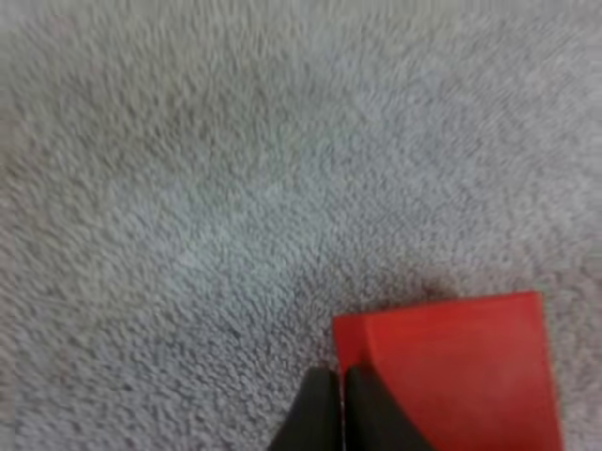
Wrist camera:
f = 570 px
What's the distance from my viewpoint to pixel (421, 90)?

about 161 millimeters

Determine the distance from pixel (421, 90) to pixel (486, 24).

about 30 millimeters

how far away is pixel (325, 342) from the camera in this shot

about 146 millimeters

What depth does the camera see pixel (469, 256) at?

about 155 millimeters

In this picture, how far from the camera is pixel (164, 158)?

about 148 millimeters

What's the length of the vector from pixel (325, 342) to pixel (164, 158)?

about 63 millimeters

